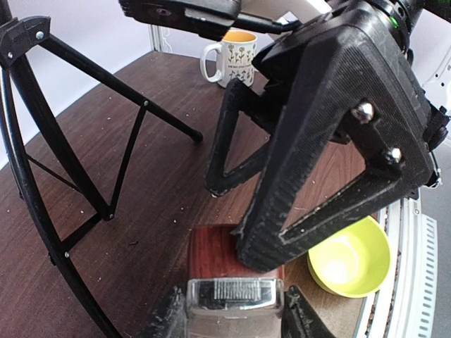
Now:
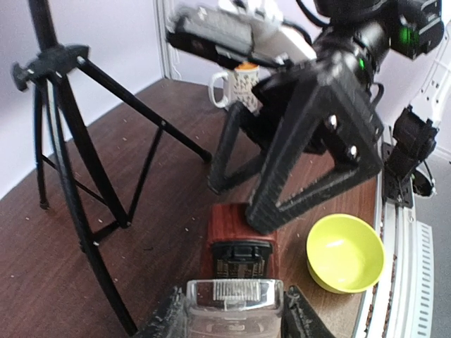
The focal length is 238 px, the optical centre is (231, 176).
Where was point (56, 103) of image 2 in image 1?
[6, 92]
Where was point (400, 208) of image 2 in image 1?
[405, 199]
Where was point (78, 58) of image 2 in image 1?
[38, 33]
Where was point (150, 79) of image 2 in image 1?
[138, 53]
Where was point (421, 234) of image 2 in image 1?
[425, 228]
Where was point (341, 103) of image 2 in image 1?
moved
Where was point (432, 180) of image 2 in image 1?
[438, 170]
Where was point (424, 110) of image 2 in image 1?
[438, 96]
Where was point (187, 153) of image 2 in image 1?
[176, 133]
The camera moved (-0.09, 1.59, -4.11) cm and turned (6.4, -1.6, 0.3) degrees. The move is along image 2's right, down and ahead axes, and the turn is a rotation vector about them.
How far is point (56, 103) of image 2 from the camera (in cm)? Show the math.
Same point in image 1: (6, 92)
Lens distortion: too large to triangulate
Depth by eye: about 15.1 cm
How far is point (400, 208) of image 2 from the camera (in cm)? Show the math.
Same point in image 1: (405, 199)
Lens distortion: too large to triangulate
Depth by eye: about 36.7 cm
